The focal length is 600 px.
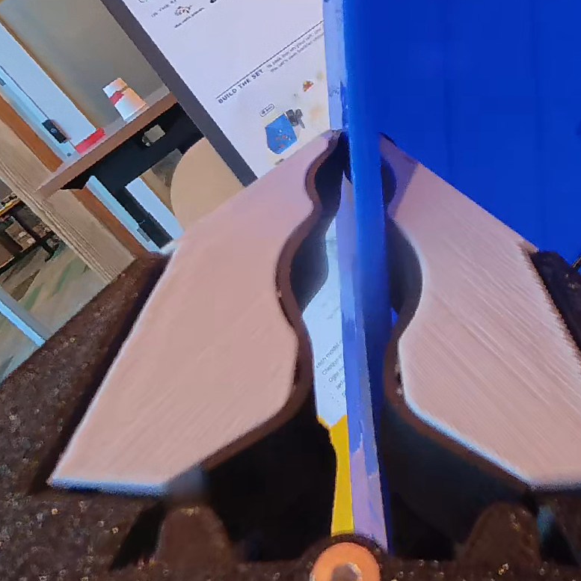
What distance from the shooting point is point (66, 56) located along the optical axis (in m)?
3.594

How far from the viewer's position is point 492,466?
0.067 metres

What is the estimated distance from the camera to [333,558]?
0.190 ft

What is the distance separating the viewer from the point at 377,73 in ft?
0.609

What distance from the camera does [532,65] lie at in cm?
19.0
